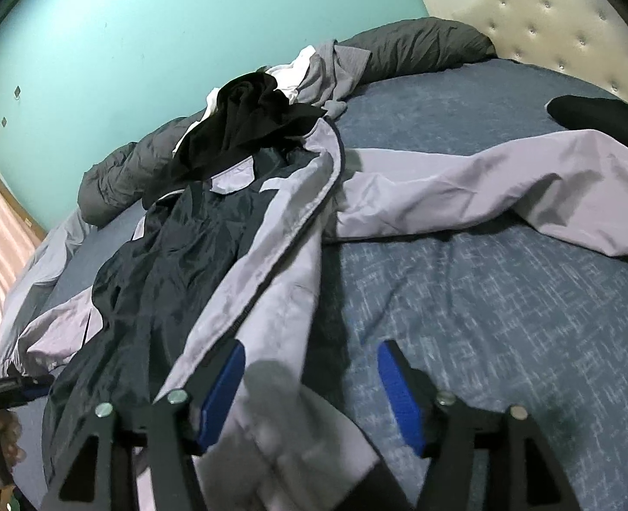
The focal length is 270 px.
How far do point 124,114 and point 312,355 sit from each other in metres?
1.43

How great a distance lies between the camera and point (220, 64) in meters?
0.90

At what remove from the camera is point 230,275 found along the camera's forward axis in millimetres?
206

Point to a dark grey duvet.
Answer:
[408,44]

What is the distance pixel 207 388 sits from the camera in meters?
0.08

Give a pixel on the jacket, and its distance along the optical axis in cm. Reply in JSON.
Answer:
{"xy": [265, 257], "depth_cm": 21.1}

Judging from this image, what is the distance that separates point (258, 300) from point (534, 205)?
24.4 centimetres

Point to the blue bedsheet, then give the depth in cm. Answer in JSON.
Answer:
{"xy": [507, 326], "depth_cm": 13.6}

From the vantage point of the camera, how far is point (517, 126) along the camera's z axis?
29.1 centimetres

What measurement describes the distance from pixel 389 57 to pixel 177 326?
885mm

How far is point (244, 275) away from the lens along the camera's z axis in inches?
8.00

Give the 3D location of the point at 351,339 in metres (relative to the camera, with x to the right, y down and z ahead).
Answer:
(0.028, 0.061, 0.187)

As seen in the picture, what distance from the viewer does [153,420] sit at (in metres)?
0.06

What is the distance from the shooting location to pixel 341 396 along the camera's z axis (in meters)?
0.16

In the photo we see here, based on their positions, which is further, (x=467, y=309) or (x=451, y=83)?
(x=451, y=83)

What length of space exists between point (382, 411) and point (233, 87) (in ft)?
2.25

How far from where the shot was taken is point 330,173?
28.7cm

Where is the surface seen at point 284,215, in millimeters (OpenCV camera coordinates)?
(-26, -35, 229)

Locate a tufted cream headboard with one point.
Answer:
[564, 27]

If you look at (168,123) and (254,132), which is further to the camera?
(168,123)

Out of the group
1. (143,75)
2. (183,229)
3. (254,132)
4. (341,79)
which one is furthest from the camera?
(143,75)
